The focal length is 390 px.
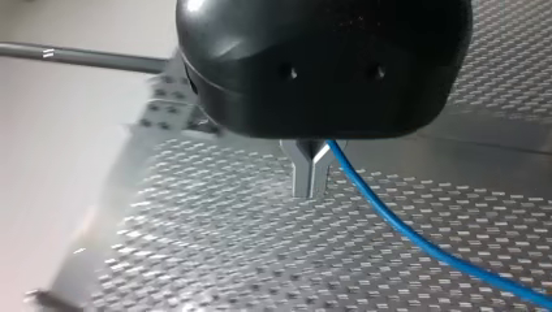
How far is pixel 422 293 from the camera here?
411mm

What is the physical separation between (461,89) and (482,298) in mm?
295

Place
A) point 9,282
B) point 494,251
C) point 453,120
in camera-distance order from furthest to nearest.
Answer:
point 453,120
point 9,282
point 494,251

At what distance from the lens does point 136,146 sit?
1.822 ft

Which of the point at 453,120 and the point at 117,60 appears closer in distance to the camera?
the point at 453,120

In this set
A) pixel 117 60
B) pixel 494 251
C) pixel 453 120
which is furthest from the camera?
pixel 117 60

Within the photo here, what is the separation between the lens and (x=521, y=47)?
23.43 inches

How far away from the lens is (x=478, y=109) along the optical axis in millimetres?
537

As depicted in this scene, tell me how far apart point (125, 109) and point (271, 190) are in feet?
0.946

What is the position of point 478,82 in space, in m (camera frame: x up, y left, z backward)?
(0.122, -0.281, -0.563)

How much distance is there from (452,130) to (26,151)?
601mm

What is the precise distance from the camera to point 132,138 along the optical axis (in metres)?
0.563

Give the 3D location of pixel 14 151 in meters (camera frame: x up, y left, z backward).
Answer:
(0.025, 0.391, -0.584)

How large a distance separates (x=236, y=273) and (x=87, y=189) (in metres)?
0.244

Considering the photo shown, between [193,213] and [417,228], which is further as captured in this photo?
[193,213]

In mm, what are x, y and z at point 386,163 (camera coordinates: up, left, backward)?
(7, -134, -503)

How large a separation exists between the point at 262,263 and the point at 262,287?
27mm

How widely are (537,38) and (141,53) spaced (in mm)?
642

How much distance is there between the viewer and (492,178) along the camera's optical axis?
0.477m

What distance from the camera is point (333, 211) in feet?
1.554

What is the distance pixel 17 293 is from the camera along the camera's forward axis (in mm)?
456

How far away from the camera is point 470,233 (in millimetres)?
442

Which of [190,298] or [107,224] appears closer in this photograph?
[190,298]
